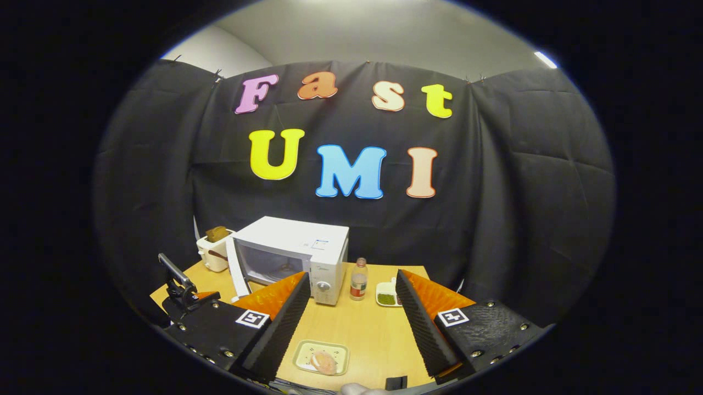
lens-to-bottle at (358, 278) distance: 55 cm
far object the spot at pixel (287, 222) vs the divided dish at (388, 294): the spot at pixel (287, 222)
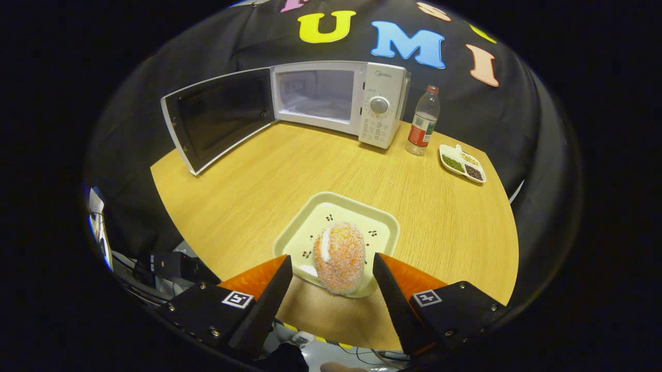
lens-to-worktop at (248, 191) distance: 29 cm
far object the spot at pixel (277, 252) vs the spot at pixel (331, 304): the spot at pixel (277, 252)
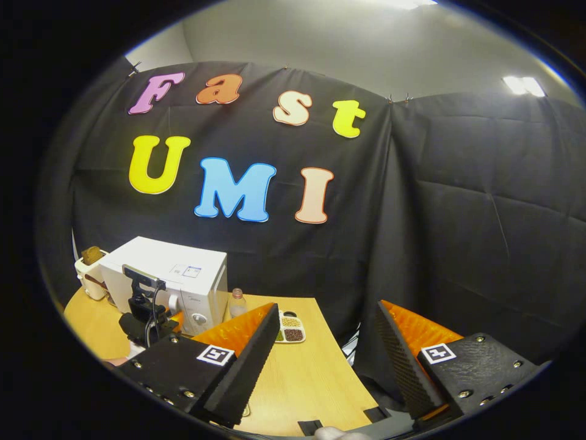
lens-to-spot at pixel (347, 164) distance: 96 cm
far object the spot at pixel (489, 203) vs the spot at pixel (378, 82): the spot at pixel (378, 82)
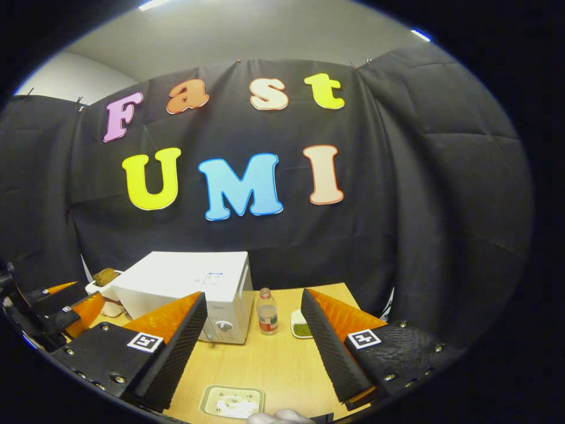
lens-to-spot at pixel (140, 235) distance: 74 cm
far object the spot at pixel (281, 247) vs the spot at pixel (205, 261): the spot at pixel (281, 247)
